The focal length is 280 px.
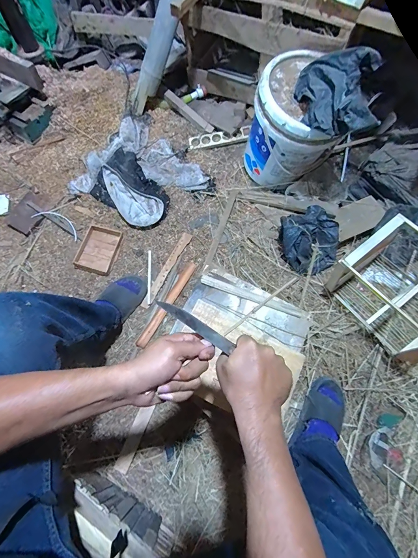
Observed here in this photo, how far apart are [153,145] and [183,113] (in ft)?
0.773

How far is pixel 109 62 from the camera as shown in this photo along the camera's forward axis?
1.302 m

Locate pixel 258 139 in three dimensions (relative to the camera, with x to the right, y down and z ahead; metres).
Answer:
(0.169, -0.472, 0.956)

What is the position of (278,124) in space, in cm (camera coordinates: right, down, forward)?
(20.5, -45.3, 83.0)

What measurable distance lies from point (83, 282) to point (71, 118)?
676 mm

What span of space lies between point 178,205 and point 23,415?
0.856 meters

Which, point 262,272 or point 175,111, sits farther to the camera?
point 175,111

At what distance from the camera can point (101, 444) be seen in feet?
2.469

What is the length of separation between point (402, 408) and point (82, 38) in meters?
1.899

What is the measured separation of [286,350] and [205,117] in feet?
3.460

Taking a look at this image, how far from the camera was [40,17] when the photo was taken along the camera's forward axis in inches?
46.62

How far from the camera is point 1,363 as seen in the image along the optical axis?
0.379 meters

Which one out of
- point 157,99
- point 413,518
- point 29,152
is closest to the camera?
point 413,518

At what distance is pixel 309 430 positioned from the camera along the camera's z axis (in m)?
0.751

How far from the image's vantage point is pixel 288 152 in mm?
911

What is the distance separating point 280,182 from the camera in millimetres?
1095

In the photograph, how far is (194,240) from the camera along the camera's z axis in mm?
1020

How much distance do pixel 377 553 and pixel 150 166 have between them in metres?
1.154

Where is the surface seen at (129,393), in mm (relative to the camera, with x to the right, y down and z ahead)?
(-98, 141, 348)

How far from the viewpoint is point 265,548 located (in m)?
0.276

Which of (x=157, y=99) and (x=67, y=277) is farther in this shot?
(x=157, y=99)

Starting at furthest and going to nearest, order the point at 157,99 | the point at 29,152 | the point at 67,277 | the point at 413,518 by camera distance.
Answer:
1. the point at 157,99
2. the point at 29,152
3. the point at 67,277
4. the point at 413,518
